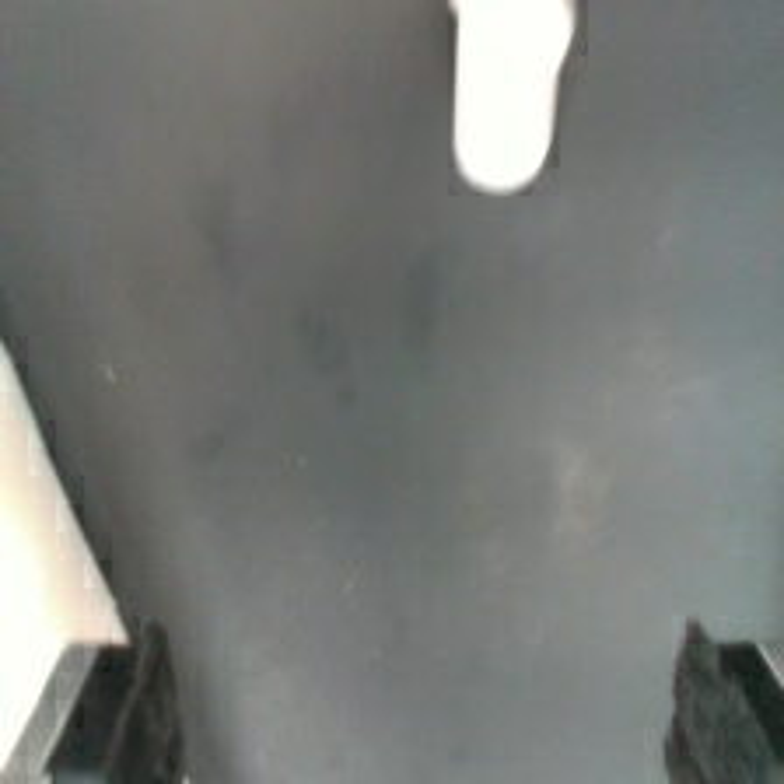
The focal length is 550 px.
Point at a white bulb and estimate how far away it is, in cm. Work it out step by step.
Pixel: (509, 54)
Endpoints: (456, 98), (554, 98)
Apparent size = 554 - 456 = 98 px
Physical size ≈ 2.0 cm
Depth = focal length · physical size / apparent size = 550 · 2.0 / 98 = 11.2 cm
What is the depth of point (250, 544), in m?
0.165
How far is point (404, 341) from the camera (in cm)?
15.0
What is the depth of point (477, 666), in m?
0.176
